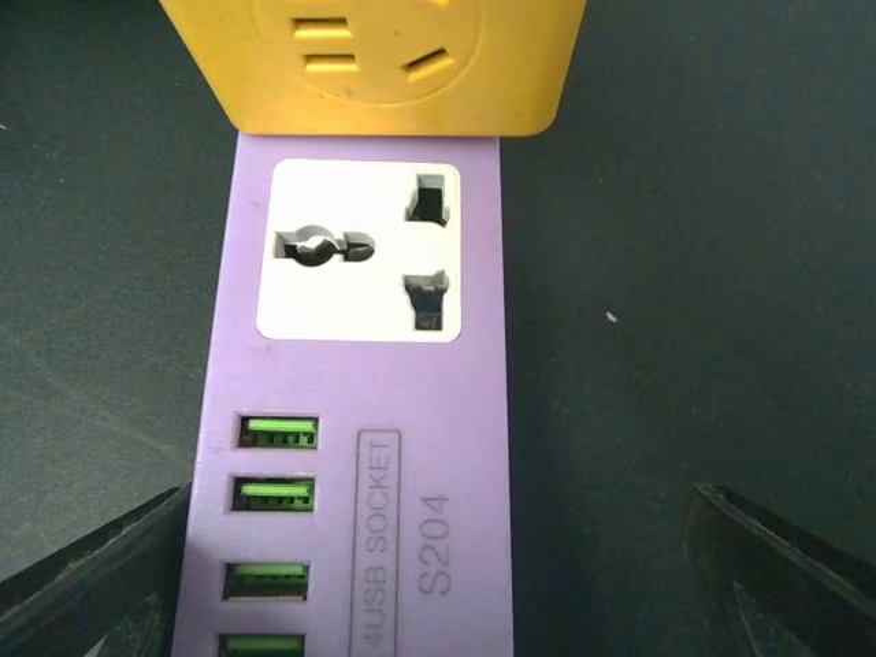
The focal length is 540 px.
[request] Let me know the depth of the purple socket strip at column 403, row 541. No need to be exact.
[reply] 8 centimetres
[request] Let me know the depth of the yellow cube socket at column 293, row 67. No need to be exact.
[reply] 8 centimetres
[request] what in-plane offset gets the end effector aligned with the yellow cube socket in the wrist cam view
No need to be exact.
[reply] 2 centimetres to the left, then 7 centimetres up
